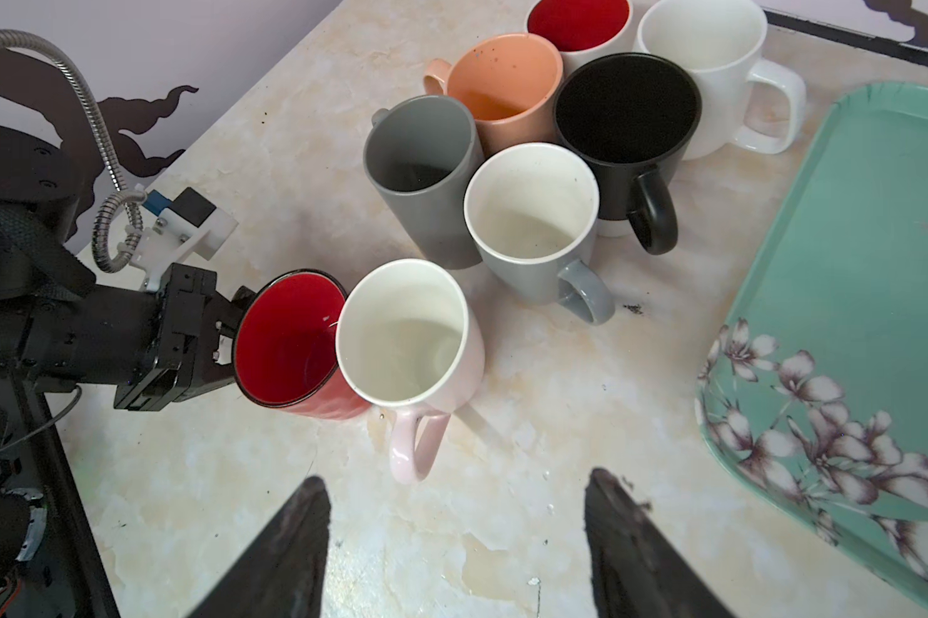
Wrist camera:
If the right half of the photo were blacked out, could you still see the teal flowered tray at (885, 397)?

No.

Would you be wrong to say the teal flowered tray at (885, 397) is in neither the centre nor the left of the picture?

No.

